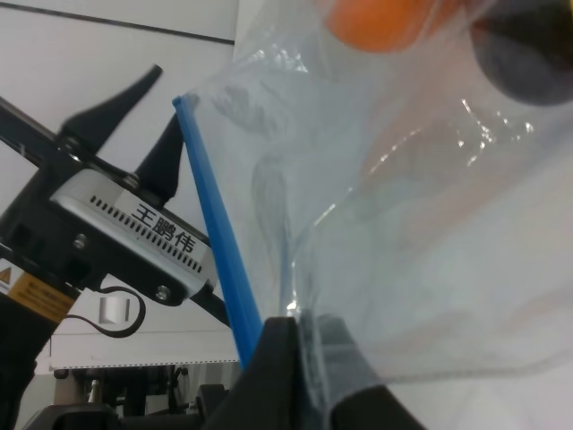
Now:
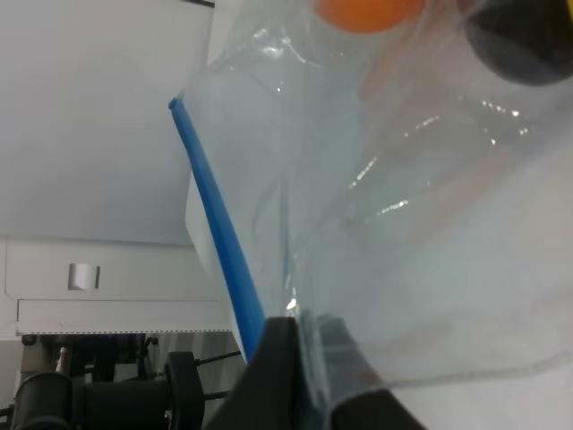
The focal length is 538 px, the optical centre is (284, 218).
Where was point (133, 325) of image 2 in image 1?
[163, 357]
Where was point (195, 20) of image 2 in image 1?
[216, 57]
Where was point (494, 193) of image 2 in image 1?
[520, 219]
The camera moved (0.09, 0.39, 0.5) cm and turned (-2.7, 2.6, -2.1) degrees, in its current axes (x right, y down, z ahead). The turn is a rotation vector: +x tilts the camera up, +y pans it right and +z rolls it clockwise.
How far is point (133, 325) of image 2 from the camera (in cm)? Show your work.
In image 1: (163, 357)
Lens distortion: small
With the camera's turn undone = (163, 357) rotated by (2.7, -2.6, 2.1) degrees = (134, 327)
Parallax in y = 327 - 325 = 2 px, too small to triangulate
Estimated depth ≈ 113.5 cm
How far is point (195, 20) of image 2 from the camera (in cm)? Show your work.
In image 1: (216, 57)
Lens distortion: small
With the camera's turn undone = (216, 57) rotated by (2.7, -2.6, 2.1) degrees = (196, 25)
Parallax in y = 25 - 20 = 5 px, too small to triangulate
Estimated depth ≈ 73.7 cm
